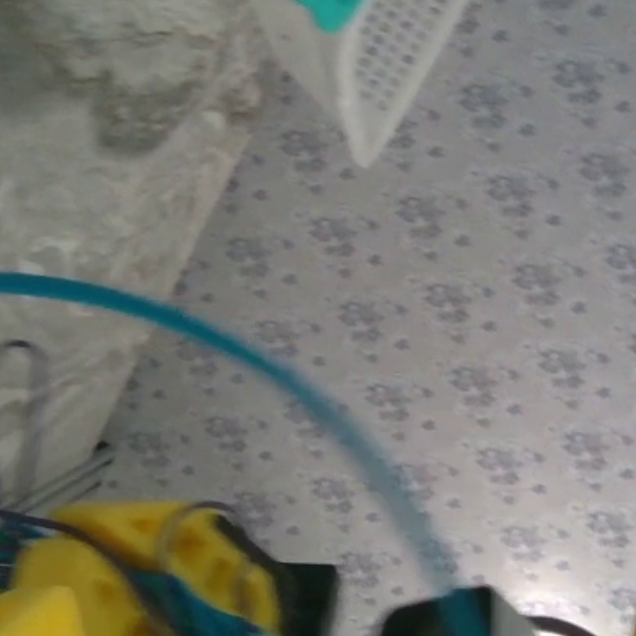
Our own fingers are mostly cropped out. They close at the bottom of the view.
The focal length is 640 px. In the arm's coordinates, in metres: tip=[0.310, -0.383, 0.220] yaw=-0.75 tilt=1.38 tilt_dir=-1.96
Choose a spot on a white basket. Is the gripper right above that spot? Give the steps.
White basket: pixel (323, 61)
Going straight down, the gripper lands: left of the image
Gap right in the image ≈ 0.157 m
Gap up in the image ≈ -0.236 m
Image right, in the arm's axes = (cos(yaw), sin(yaw)) = (cos(-0.75), sin(-0.75)) = (0.732, -0.682)
Image up, in the arm's axes = (-sin(yaw), cos(yaw)) = (0.682, 0.732)
Move = gap right × image right + gap up × image up = 0.157 × (0.732, -0.682) + (-0.236) × (0.682, 0.732) = (-0.046, -0.280) m
Goal = tip + move = (0.310, -0.383) + (-0.046, -0.280) = (0.264, -0.663) m
Distance to move = √((-0.046)² + (-0.280)²) = 0.284 m
Lined up (within 0.02 m)? 0.284 ≥ 0.02, so no
